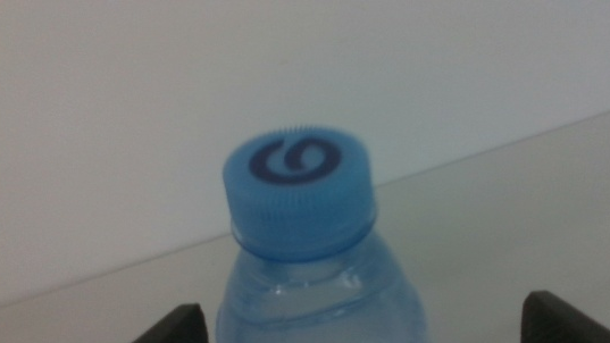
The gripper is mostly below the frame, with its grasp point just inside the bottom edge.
1. How far forward must the end effector still travel before its fingertips come level with the bottle?
(1) 20.0 cm
(2) 12.7 cm
(1)
2. The bottle sideways from the fingers: how far?
(1) 3.5 cm left
(2) 3.5 cm right
(1)
